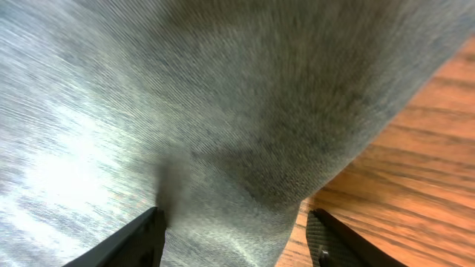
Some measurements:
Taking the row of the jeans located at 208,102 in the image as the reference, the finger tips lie below it.
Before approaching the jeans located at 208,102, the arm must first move 9 mm left and 45 mm up.
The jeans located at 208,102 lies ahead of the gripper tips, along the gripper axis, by 12 mm.
